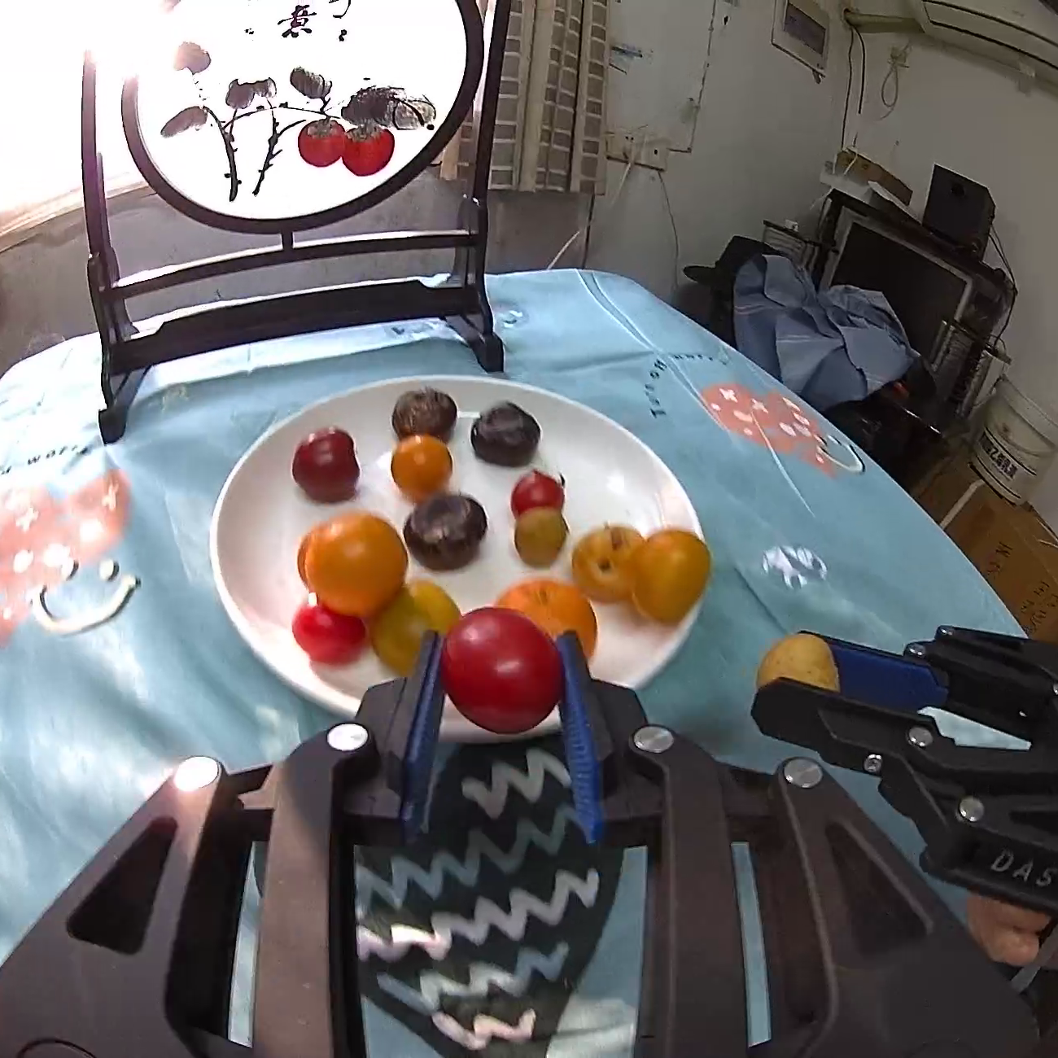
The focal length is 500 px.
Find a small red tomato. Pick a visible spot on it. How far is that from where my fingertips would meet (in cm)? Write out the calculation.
Where the fingertips would meet: pixel (497, 646), depth ≈ 13.1 cm
Small red tomato: pixel (500, 666), depth ≈ 10.2 cm
Forward = object depth - fingertip depth = 10.2 - 13.1 = -2.9 cm
Right of the fingertips ≈ 0.1 cm
Down from the fingertips ≈ -0.3 cm
Distance = √(forward² + right² + down²) = √((-2.9)² + 0.1² + (-0.3)²) = 2.9 cm
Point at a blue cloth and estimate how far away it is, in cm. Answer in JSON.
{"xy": [834, 343], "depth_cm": 83.6}
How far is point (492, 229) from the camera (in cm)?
98.7
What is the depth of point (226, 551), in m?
0.21
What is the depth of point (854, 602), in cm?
23.9
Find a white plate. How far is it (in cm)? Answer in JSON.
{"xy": [618, 479], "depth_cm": 31.3}
